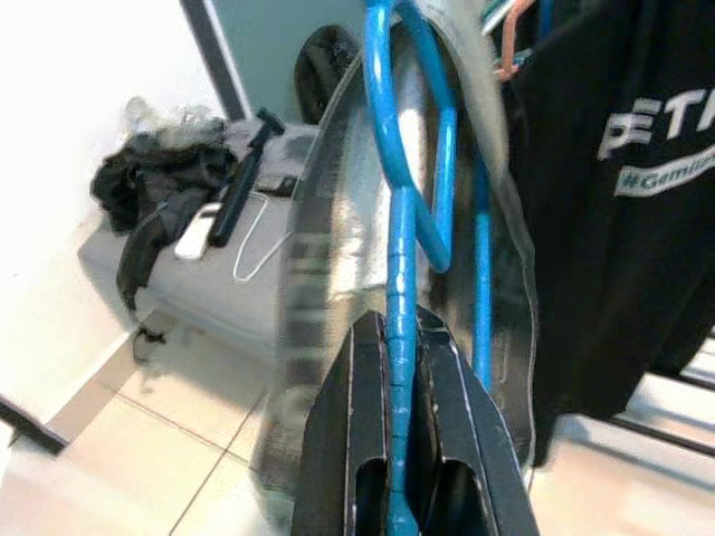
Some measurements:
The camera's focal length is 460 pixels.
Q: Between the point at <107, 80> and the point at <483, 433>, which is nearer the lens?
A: point at <483, 433>
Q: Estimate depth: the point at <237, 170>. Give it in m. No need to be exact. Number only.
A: 0.96
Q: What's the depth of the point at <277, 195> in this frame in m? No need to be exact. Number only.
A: 0.94
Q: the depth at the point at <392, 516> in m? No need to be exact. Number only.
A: 0.08
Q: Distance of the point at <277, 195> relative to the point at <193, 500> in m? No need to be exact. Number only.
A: 0.62
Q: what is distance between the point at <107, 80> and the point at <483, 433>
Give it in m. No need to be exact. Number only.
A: 1.13
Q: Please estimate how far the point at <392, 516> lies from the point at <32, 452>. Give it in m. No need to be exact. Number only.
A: 1.26
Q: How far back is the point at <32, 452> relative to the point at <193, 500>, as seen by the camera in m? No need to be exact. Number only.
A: 0.14
